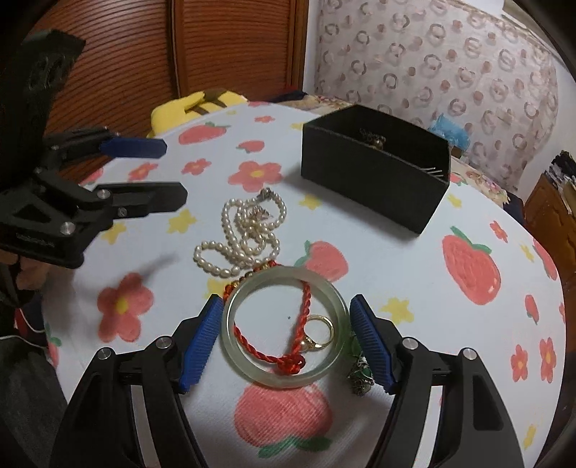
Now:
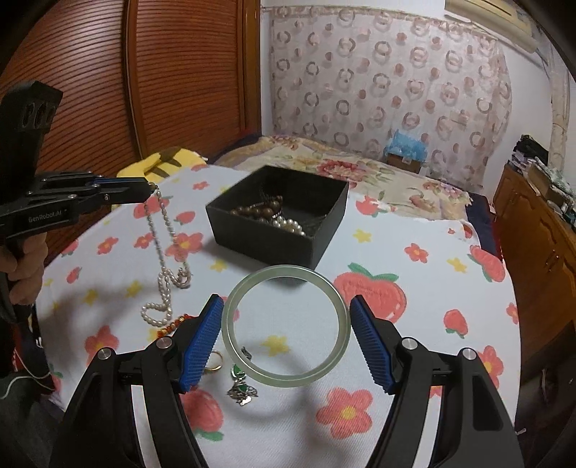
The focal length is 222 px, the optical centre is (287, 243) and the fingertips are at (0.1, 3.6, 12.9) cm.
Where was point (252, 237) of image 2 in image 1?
[367, 170]
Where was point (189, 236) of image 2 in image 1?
[261, 165]
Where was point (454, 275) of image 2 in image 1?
[526, 262]
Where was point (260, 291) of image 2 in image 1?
[369, 239]
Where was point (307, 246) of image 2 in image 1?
[440, 190]
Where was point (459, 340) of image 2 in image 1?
[534, 325]
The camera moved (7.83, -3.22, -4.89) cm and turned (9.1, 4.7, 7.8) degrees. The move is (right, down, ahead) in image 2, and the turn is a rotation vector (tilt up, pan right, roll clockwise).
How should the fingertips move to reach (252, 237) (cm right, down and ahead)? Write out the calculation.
Match in image 1: (367, 170)
Lens distortion: small
Without the rotation = (367, 170) rotated by (-9.1, -4.7, -7.8) degrees = (337, 200)
Parallax in x = 337 − 252 = 85 px
Pixels from centre = 337 − 287 = 50 px
Depth = (focal length × move right − pixels from centre × move ahead) / parallax = (222 × 7.83 − 50 × (-4.89)) / 85 = (1738.26 − (-244.5)) / 85 = 1982.76 / 85 = 23.3 cm
Right of the camera = (x − centre x) × depth / focal length = (252 − 287) × 23.3 / 222 = -3.7 cm
Down from the camera = (y − centre y) × depth / focal length = (237 − 243) × 23.3 / 222 = -0.6 cm
Offset = (right, down, depth) − fingertips = (-3.7, -0.6, 23.3) − (0.1, 3.6, 12.9) = (-3.8, -4.2, 10.4) cm
Between the fingers? no
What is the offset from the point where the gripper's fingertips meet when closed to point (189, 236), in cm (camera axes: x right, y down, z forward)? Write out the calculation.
Match in image 1: (261, 165)
Lens distortion: too large to triangulate
Estimated depth ≈ 28.4 cm
Right of the camera ≈ -13.4 cm
Down from the camera ≈ -0.9 cm
Offset = (right, down, depth) − fingertips = (-13.4, -0.9, 28.4) − (0.1, 3.6, 12.9) = (-13.5, -4.5, 15.5) cm
Between the fingers? no
